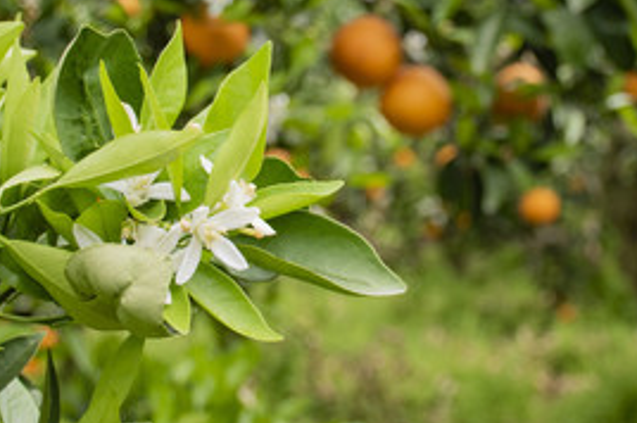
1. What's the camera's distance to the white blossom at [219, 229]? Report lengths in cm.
70.9 centimetres
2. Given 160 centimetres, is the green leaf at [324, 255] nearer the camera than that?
yes
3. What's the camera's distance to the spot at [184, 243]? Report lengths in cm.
72.4 centimetres
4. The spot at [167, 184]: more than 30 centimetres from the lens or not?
yes
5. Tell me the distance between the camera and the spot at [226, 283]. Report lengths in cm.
72.6 centimetres
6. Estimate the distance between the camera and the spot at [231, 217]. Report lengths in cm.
70.9 centimetres
